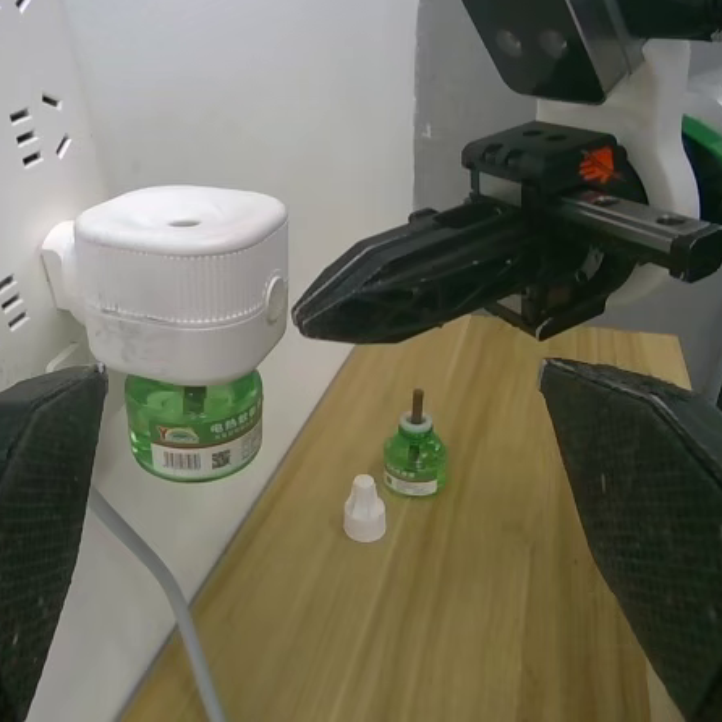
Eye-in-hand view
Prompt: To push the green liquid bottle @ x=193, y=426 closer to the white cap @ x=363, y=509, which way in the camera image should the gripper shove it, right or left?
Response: right

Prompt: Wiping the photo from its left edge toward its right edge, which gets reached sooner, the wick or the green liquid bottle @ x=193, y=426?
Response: the green liquid bottle

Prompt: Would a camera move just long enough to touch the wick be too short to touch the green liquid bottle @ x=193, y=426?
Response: no

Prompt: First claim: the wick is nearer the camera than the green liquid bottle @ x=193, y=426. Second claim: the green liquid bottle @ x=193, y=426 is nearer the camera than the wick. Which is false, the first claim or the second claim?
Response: the first claim

